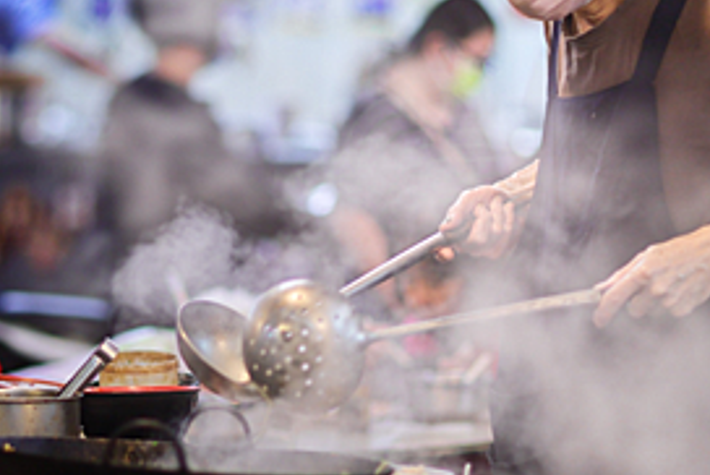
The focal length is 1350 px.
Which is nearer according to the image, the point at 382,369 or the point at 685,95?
the point at 685,95

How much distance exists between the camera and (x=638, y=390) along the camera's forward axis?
9.10 feet

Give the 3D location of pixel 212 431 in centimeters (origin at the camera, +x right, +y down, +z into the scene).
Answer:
(-23, 32, 220)

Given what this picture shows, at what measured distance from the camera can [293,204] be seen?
19.3ft

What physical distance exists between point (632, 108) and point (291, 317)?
829 mm

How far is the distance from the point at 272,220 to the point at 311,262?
0.82m

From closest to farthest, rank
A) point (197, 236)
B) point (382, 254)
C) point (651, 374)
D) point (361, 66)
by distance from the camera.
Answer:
1. point (651, 374)
2. point (197, 236)
3. point (382, 254)
4. point (361, 66)

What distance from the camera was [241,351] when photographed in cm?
245

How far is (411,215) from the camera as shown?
465cm

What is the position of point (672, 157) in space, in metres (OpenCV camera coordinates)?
(0.59, -0.15, 2.62)

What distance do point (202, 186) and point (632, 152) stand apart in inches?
104

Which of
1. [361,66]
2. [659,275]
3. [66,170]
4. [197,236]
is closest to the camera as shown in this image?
[659,275]

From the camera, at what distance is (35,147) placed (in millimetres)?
6374

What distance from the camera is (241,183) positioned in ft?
16.9

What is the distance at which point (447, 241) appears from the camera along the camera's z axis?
2.62m

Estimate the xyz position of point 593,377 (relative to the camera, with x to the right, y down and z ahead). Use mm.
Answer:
(482, 285, 2813)

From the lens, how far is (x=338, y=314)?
229cm

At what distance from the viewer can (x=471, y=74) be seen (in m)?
5.78

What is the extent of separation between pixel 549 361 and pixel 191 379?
2.64 ft

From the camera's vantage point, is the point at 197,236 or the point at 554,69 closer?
the point at 554,69

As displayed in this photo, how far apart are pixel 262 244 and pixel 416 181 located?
633 mm

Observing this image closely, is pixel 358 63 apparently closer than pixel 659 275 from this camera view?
No

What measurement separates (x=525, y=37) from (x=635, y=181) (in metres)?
5.92
